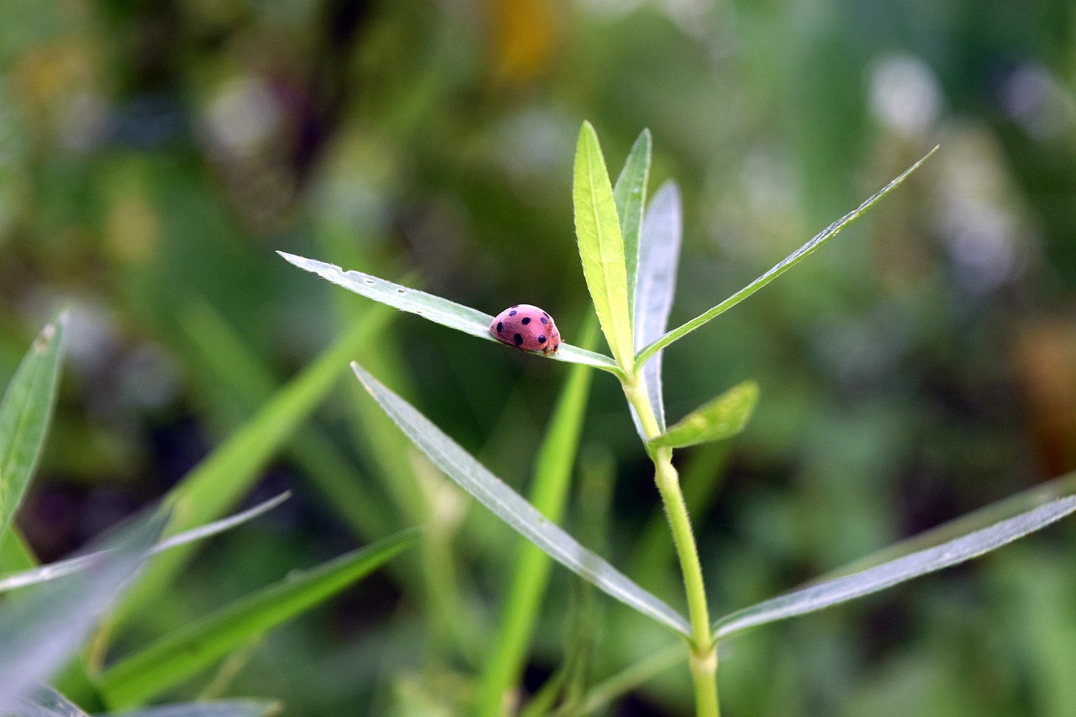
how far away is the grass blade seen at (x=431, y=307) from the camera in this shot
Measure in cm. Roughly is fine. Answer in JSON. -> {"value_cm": 11}
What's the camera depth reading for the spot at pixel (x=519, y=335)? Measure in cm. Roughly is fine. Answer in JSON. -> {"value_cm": 13}
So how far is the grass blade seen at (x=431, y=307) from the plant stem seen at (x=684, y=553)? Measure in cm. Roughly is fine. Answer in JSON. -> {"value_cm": 3}
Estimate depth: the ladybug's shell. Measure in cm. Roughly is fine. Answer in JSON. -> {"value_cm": 13}
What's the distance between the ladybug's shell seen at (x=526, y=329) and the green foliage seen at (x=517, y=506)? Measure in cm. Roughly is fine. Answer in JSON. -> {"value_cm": 2}
